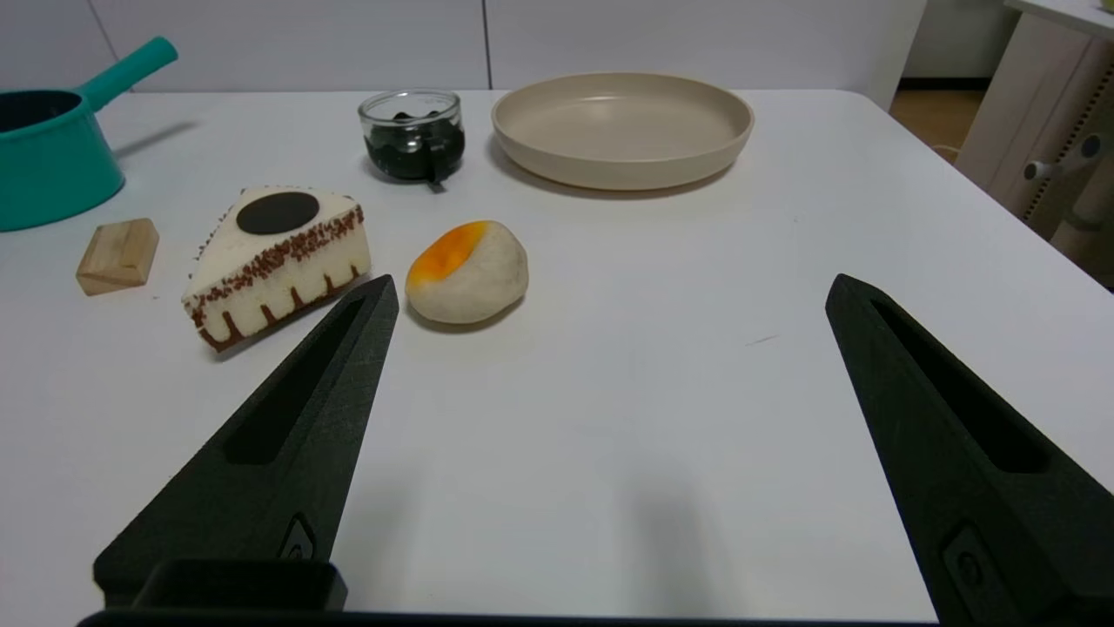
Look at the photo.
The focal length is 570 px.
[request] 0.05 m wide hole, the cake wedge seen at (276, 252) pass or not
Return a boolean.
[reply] False
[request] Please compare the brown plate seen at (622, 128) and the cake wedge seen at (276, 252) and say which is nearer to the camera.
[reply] The cake wedge
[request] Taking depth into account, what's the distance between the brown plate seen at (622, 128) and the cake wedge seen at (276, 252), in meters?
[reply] 0.339 m
